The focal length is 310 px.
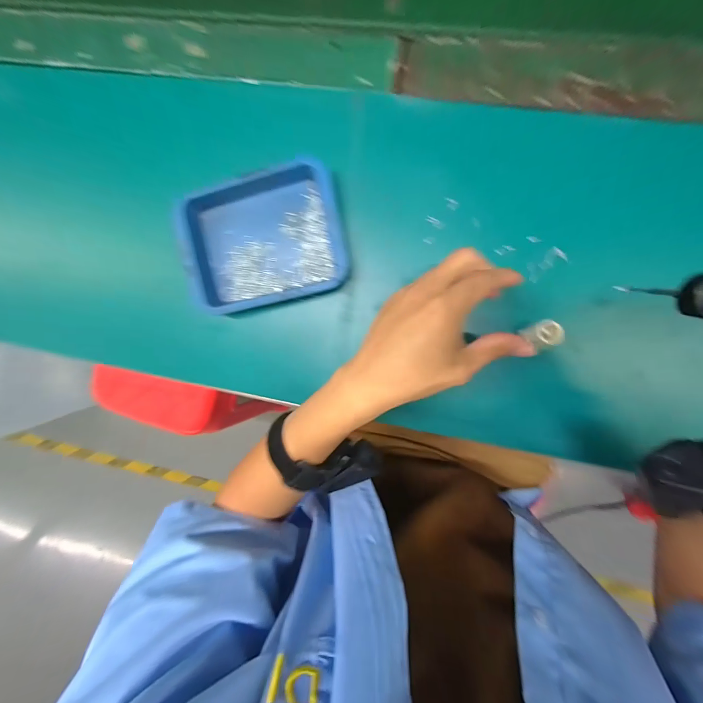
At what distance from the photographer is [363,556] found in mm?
230

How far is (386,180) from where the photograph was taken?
29.8cm

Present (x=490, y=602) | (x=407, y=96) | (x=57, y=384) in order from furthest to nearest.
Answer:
(x=57, y=384), (x=407, y=96), (x=490, y=602)

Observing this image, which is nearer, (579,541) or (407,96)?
(407,96)

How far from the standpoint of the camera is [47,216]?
40.4 centimetres

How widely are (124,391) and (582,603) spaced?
2.543 feet

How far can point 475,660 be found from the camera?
0.641ft

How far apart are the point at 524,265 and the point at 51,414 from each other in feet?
4.740

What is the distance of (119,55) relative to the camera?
0.318 metres

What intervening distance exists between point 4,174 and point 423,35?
48.1 centimetres

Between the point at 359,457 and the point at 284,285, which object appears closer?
the point at 359,457

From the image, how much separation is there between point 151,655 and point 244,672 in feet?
0.168

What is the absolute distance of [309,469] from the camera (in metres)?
0.259

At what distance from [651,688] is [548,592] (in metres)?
0.064

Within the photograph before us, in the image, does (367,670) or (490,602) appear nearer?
(367,670)

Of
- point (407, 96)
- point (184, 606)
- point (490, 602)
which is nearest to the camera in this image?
point (184, 606)

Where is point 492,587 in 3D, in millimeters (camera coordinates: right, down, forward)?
(112, 189, 248)

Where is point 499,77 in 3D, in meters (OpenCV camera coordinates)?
(0.128, -0.237, 0.269)

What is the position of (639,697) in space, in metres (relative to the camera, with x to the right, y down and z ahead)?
(0.172, 0.207, 0.186)

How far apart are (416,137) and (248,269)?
203 mm

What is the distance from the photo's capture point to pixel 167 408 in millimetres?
658

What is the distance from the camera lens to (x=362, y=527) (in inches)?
10.19

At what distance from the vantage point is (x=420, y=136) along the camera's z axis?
0.285 meters
